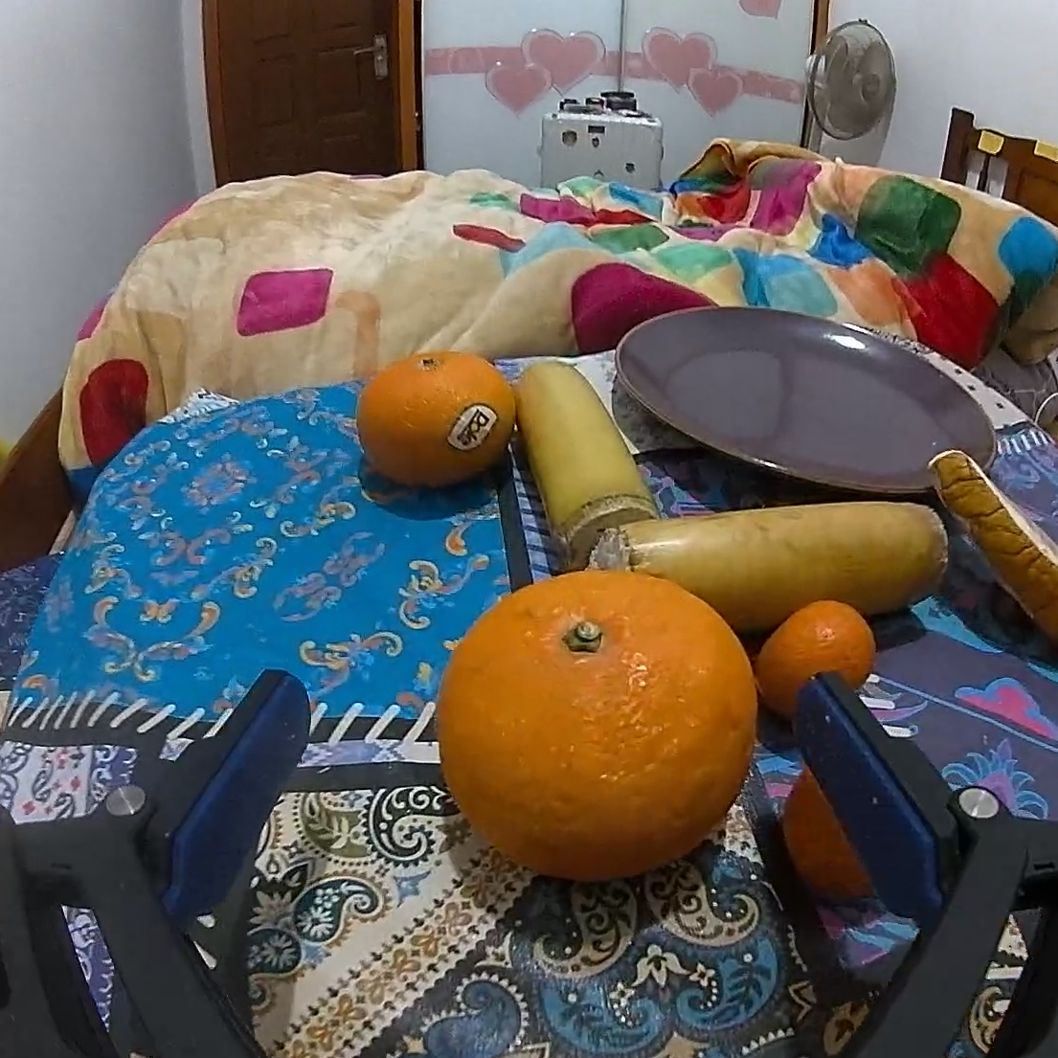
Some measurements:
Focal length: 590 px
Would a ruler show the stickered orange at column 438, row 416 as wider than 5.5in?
no
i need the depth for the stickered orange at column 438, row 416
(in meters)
around 0.205m
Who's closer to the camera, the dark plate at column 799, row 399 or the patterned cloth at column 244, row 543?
the patterned cloth
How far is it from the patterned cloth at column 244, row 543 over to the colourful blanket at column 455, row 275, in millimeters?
around 388mm
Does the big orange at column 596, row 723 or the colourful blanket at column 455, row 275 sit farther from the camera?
the colourful blanket
